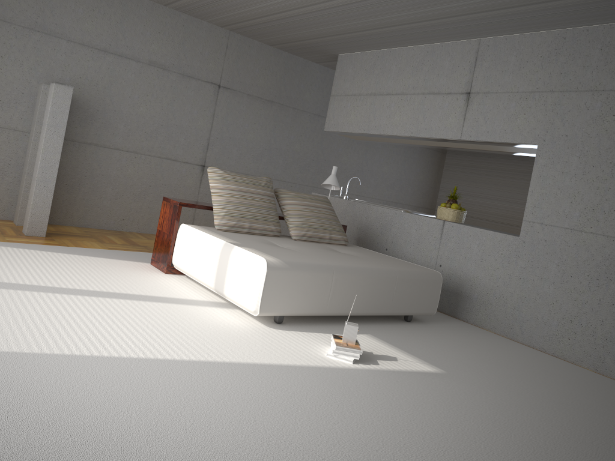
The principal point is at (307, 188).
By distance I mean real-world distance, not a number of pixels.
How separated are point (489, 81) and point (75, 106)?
5.03m

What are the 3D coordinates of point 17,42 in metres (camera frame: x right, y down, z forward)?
(-3.42, -1.72, 6.27)

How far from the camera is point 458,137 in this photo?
6.12m

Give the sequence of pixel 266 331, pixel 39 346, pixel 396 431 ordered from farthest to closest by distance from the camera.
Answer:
pixel 266 331, pixel 39 346, pixel 396 431

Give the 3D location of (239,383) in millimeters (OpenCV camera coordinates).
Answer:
(-369, 1061, 2876)

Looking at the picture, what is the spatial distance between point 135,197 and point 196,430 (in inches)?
216

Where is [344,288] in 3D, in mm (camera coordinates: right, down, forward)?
(310, 843, 4457)

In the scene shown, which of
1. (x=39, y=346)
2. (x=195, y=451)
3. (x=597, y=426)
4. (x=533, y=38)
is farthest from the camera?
(x=533, y=38)

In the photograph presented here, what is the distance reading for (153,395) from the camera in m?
2.54

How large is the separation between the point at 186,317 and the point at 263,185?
6.67 ft

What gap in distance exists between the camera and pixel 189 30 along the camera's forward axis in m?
7.52

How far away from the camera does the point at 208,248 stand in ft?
15.2

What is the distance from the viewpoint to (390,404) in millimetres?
2992

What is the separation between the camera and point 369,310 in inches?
184

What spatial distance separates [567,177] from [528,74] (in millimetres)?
1202

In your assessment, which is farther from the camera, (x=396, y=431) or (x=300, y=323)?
(x=300, y=323)

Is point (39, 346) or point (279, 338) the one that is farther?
point (279, 338)

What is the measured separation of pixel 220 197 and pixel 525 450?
136 inches

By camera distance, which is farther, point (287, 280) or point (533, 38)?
point (533, 38)

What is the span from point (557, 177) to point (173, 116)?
5029 mm

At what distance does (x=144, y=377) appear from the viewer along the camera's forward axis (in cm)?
273

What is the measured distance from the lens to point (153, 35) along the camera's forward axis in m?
7.22

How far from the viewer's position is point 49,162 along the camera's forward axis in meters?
5.76
